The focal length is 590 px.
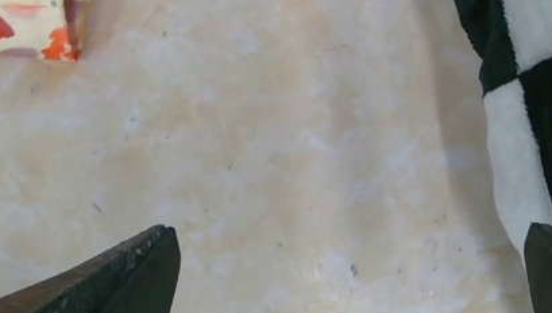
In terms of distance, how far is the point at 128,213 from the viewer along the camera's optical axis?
362mm

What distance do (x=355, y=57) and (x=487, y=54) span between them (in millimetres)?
100

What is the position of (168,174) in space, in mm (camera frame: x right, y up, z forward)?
(-62, -11, 359)

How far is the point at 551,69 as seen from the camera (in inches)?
8.11

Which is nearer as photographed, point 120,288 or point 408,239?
point 120,288

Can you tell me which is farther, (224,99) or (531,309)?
(224,99)

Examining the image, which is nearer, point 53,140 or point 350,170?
point 350,170

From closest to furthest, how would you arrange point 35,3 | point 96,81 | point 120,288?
point 120,288
point 35,3
point 96,81

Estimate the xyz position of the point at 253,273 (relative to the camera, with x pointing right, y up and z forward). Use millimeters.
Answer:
(-12, -67, 342)

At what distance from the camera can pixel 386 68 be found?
335mm

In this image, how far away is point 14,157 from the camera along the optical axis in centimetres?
38.2

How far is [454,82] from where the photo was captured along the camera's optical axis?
32.6 centimetres

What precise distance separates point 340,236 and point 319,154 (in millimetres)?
49

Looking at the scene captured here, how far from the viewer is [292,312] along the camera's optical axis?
33.5cm

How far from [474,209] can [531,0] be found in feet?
0.456

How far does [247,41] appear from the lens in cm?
35.5

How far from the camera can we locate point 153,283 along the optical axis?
13.5 centimetres

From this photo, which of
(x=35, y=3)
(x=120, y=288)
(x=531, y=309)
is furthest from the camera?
(x=35, y=3)

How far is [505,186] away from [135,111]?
223 millimetres

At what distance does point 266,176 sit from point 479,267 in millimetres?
133

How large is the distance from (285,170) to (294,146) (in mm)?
15

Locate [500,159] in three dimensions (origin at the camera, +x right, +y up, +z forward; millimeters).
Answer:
(100, -1, 250)

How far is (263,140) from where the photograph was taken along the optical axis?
1.141 feet
